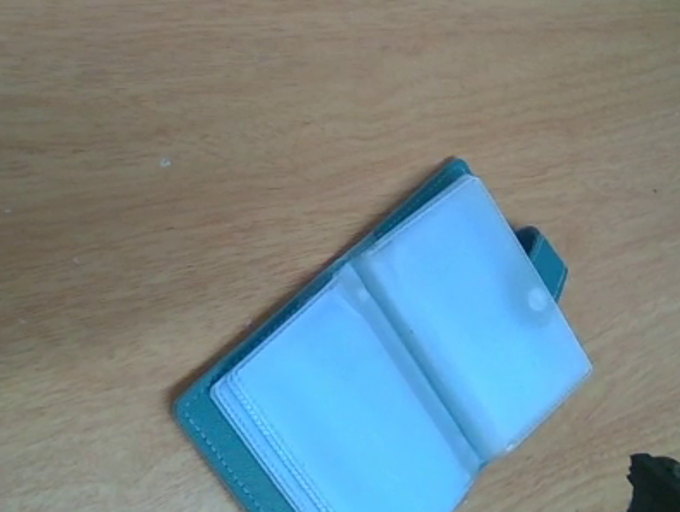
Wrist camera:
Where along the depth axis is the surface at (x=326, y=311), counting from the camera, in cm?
23.4 cm
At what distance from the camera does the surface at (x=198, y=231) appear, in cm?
22.4 cm
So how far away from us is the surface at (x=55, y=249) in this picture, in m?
0.200 m
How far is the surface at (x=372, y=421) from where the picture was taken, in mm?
238 mm
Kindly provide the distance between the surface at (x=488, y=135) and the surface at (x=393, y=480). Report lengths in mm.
152 mm
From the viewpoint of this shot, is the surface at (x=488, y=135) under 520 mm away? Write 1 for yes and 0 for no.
1
